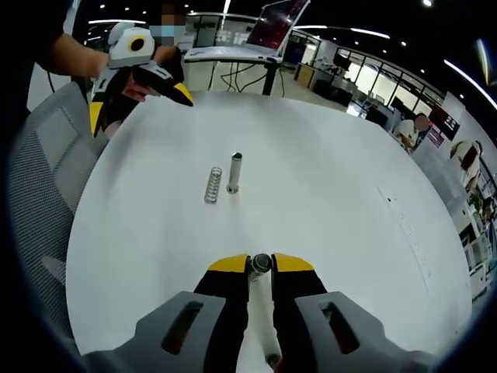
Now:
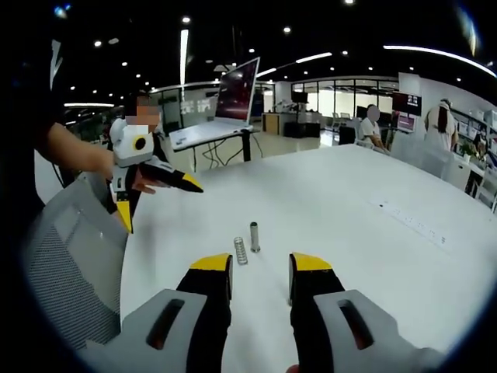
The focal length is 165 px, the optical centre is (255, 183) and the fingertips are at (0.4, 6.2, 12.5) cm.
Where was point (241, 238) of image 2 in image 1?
[220, 169]
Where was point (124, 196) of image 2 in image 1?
[101, 97]
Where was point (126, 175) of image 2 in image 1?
[113, 76]
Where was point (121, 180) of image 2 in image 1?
[105, 81]
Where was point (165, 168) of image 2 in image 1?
[160, 74]
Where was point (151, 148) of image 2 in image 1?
[150, 51]
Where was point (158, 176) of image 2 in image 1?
[150, 82]
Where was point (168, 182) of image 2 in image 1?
[159, 89]
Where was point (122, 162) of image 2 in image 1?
[113, 63]
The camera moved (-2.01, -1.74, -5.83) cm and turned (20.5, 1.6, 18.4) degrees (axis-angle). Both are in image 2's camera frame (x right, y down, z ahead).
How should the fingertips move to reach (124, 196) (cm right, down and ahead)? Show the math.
In image 1: (101, 97)
Lens distortion: too large to triangulate
Estimated depth ≈ 18.7 cm
Right of the camera ≈ -19.3 cm
Down from the camera ≈ 1.8 cm
Offset = (right, down, depth) - fingertips = (-19.3, 1.8, 18.7) - (0.4, 6.2, 12.5) = (-19.7, -4.4, 6.2) cm
If I closed now, would that point be between the fingertips? no
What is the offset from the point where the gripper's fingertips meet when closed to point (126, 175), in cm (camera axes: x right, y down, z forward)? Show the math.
In image 1: (113, 76)
Lens distortion: too large to triangulate
Estimated depth ≈ 21.3 cm
Right of the camera ≈ -21.5 cm
Down from the camera ≈ -1.4 cm
Offset = (right, down, depth) - fingertips = (-21.5, -1.4, 21.3) - (0.4, 6.2, 12.5) = (-21.9, -7.6, 8.8) cm
If I closed now, would that point be between the fingertips? no
